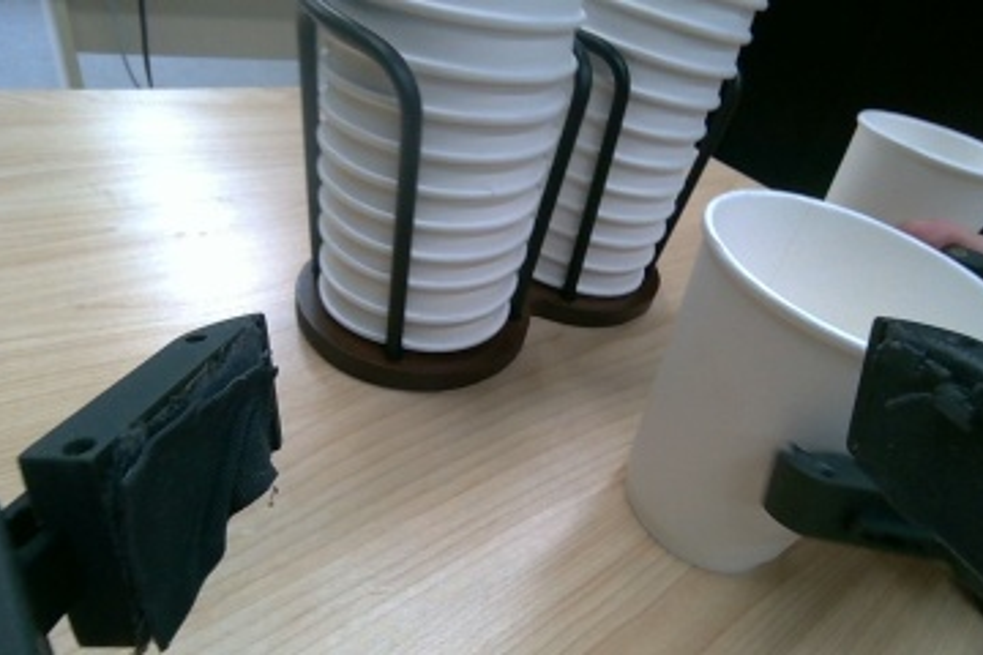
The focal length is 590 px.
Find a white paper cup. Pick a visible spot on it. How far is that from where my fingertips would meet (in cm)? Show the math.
Where the fingertips would meet: at (556, 361), depth ≈ 11.2 cm
White paper cup: at (809, 268), depth ≈ 20.1 cm
Ahead = object depth - fingertip depth = 20.1 - 11.2 = 8.9 cm
Right of the fingertips ≈ 9.5 cm
Down from the fingertips ≈ -2.6 cm
Total distance = sqrt(ahead^2 + right^2 + down^2) = sqrt(8.9^2 + 9.5^2 + (-2.6)^2) = 13.3 cm
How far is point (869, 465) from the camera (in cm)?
8.7
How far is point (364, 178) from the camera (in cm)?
19.9
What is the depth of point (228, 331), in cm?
8.4
